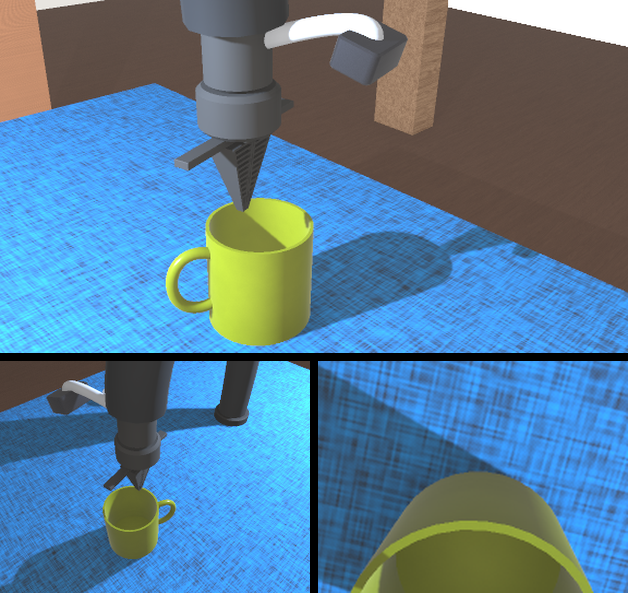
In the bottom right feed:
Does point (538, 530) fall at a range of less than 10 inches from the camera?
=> Yes.
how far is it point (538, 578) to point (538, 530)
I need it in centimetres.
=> About 9.2 centimetres.
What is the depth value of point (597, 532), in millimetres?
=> Approximately 250 millimetres.
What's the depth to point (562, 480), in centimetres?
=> About 24.6 centimetres from the camera.
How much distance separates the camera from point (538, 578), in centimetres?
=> That's 25.2 centimetres.
